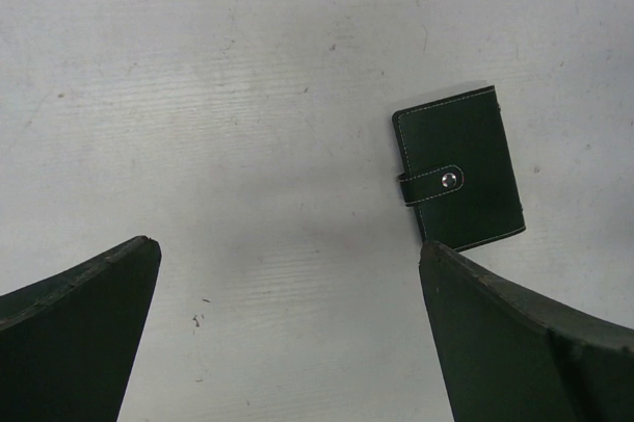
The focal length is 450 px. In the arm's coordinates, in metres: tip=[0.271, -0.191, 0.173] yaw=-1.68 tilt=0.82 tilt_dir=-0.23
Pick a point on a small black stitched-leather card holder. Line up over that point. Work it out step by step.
Small black stitched-leather card holder: at (458, 179)
Going straight down, the gripper lands at: (267, 204)
Error right in the picture ≈ 0.127 m
Error up in the picture ≈ 0.019 m
Picture right, in the arm's axes = (cos(yaw), sin(yaw)) = (cos(-1.68), sin(-1.68)) = (-0.109, -0.994)
Picture up, in the arm's axes = (-sin(yaw), cos(yaw)) = (0.994, -0.109)
Move = error right × picture right + error up × picture up = 0.127 × (-0.109, -0.994) + 0.019 × (0.994, -0.109) = (0.005, -0.128) m
Target = tip + move = (0.271, -0.191) + (0.005, -0.128) = (0.276, -0.319) m
Distance to move = √(0.005² + (-0.128)²) = 0.128 m
Lined up before the move (within 0.02 m)? 0.128 ≥ 0.02, so no
